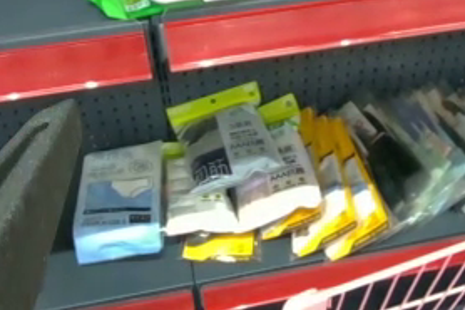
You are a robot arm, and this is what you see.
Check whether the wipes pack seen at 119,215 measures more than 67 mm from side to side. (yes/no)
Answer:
Yes
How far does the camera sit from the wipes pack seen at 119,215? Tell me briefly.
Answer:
Roughly 793 mm from the viewpoint.
